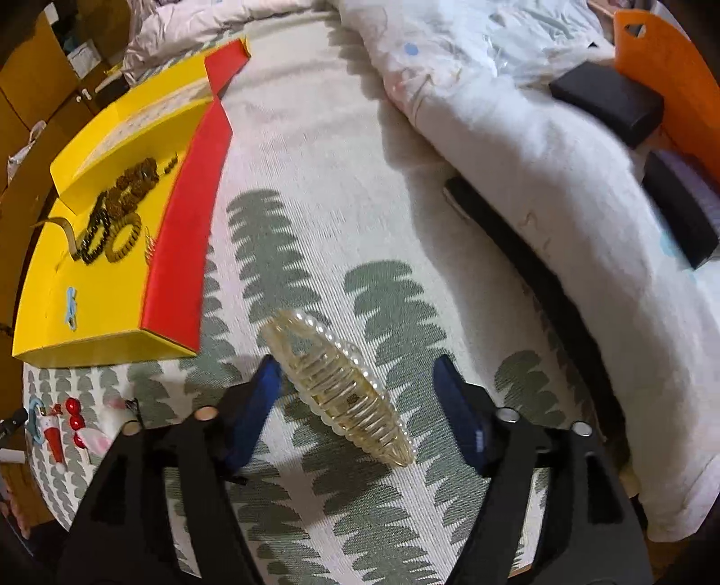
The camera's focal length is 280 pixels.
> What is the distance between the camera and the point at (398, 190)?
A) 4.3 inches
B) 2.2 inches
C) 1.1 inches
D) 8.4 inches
D
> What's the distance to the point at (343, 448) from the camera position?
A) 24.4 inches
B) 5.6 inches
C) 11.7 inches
B
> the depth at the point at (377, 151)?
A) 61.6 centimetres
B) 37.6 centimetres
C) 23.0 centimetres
C
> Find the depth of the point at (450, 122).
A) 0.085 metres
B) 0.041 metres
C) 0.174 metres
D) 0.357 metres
C
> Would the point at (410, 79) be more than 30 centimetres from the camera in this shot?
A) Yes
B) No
B
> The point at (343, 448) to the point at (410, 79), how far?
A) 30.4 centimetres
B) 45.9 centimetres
A
